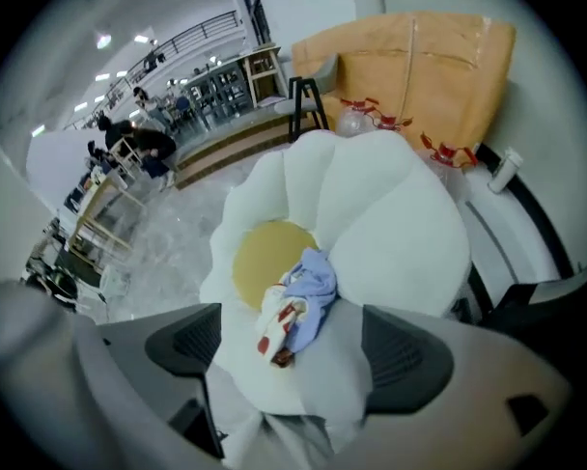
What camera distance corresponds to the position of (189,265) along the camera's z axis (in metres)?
0.85

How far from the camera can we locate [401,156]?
0.20 m

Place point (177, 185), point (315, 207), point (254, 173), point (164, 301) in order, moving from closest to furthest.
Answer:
point (315, 207)
point (254, 173)
point (164, 301)
point (177, 185)

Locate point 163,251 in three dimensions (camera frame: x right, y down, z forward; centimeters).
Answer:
(-110.2, 14.2, 96.8)

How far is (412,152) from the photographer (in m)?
0.19

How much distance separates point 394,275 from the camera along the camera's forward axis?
0.20 metres

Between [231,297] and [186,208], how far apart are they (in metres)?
1.16

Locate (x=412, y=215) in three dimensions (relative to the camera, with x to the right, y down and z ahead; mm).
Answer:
(188, -30, 192)

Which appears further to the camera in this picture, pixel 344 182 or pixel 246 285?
pixel 246 285

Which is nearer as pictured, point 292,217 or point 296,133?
point 292,217

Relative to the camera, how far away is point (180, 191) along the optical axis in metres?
1.39

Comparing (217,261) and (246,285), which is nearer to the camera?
(246,285)

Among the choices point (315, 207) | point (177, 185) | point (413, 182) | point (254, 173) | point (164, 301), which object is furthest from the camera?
point (177, 185)

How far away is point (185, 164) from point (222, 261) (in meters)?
1.70

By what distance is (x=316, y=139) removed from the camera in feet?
1.25

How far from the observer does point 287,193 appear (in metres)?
0.54

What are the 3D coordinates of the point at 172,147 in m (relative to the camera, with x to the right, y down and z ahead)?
(-1.647, -1.211, 1.424)

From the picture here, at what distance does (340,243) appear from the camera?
0.34m

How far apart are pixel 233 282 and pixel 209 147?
5.650ft

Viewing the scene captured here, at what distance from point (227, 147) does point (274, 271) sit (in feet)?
5.52

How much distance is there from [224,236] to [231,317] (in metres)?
0.35

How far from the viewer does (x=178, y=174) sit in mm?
1451

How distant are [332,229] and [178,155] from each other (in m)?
2.37
